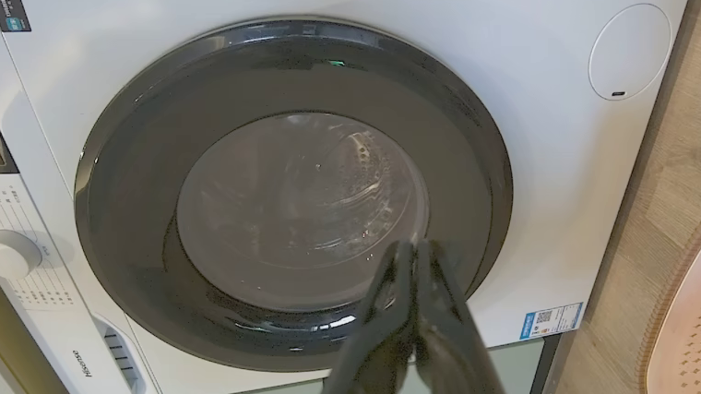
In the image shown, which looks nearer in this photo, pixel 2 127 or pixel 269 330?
pixel 2 127

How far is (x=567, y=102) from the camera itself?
52.2cm

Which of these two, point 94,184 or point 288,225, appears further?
point 288,225

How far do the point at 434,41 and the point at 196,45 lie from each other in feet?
0.76

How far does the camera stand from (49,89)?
468 mm

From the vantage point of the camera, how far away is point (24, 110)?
1.573ft

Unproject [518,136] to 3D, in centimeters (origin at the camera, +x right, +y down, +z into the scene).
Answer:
(20.7, -7.5, 53.8)

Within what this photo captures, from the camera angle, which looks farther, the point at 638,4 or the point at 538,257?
the point at 538,257

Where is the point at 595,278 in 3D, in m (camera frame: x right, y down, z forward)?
(0.400, 0.135, 0.707)

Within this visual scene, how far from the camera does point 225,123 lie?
19.02 inches

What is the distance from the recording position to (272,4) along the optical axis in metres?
0.43

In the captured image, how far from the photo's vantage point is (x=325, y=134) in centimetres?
52.5

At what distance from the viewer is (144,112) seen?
45.6cm

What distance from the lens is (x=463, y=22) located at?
460mm

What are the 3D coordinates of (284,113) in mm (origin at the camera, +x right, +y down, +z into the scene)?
(-68, -87, 480)

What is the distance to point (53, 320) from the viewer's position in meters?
0.64

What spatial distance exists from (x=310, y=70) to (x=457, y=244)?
11.55 inches

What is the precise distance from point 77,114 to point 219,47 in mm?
173

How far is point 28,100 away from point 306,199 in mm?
296

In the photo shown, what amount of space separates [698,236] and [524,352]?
50.6cm

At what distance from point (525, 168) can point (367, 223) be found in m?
0.22
